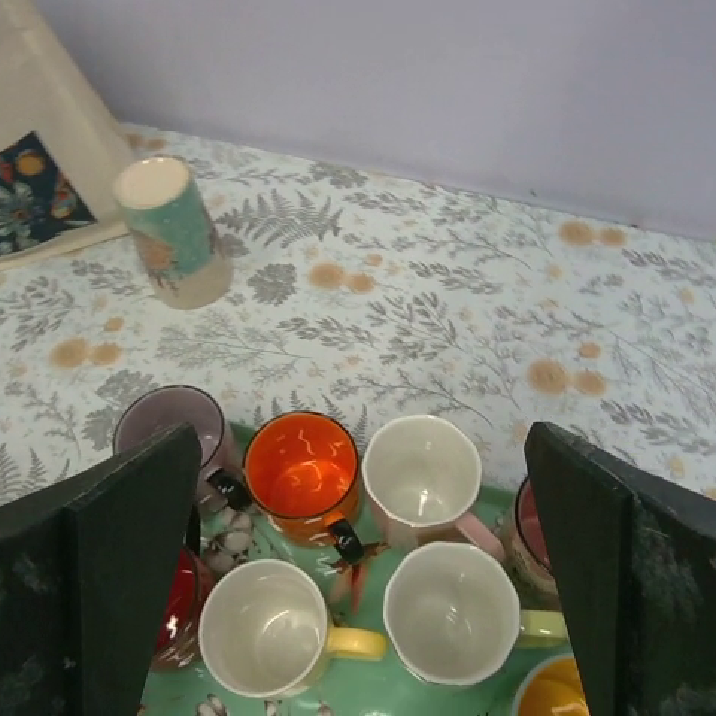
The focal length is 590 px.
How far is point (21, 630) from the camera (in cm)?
7.4
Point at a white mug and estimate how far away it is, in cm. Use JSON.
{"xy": [421, 461], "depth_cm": 43.8}
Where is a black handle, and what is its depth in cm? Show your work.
Location: (225, 484)
Opposite edges: (216, 472), (247, 506)
Apparent span = sqrt((247 - 216)**2 + (506 - 472)**2) = 46 px
Real span ~ 3.5 cm
Depth = focal length * real span / apparent span = 590 * 3.5 / 46 = 44.9 cm
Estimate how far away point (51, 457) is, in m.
0.554
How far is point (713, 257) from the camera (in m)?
0.641
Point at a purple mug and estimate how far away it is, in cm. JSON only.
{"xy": [169, 406], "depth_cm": 48.5}
